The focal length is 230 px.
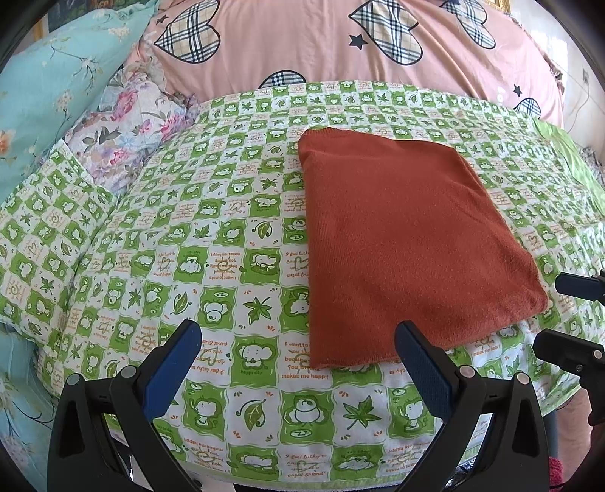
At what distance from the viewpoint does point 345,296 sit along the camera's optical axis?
17.3 centimetres

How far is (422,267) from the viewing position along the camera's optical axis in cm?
17.5

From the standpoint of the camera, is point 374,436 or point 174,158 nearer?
point 374,436

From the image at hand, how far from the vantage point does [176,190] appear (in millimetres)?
345

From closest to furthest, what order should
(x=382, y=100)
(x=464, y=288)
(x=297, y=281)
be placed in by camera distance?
(x=464, y=288)
(x=297, y=281)
(x=382, y=100)

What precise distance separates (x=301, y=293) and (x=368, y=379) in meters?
0.10

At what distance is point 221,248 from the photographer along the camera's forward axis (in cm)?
25.5

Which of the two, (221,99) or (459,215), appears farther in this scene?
(221,99)

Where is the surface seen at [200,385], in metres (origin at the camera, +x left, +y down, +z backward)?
(0.082, 0.110, -0.162)

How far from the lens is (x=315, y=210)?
0.742 feet

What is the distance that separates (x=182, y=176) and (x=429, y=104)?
588 mm

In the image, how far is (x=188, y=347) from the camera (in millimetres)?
93

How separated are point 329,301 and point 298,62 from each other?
57.0 centimetres

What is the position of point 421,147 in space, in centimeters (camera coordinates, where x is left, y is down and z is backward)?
(-18.5, -16.0, -28.6)

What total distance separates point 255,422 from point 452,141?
0.55 metres

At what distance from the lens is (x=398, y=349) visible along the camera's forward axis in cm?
10.6

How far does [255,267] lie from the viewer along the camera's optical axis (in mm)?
237

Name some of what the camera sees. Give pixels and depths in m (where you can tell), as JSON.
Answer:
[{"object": "checked pillow", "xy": [49, 242]}, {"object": "teal floral pillow", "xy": [49, 83]}, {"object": "green-and-white checked bed sheet", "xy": [212, 235], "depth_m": 0.274}, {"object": "floral cushion", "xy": [128, 125], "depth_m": 0.379}, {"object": "rust-red knitted garment", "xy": [404, 242], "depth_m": 0.191}]
